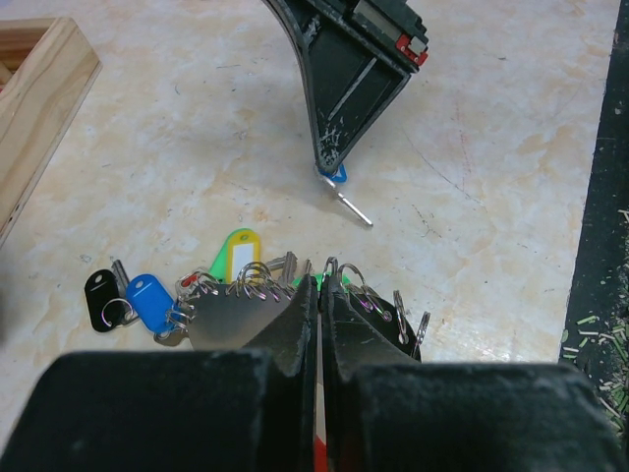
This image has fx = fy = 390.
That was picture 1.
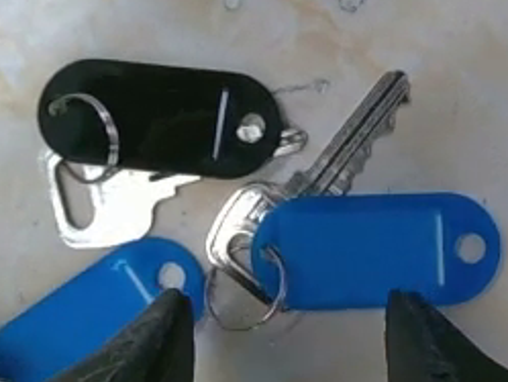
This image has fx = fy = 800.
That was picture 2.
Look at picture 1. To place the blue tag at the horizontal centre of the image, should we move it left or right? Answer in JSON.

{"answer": "right"}

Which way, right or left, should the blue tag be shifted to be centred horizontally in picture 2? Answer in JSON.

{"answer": "left"}

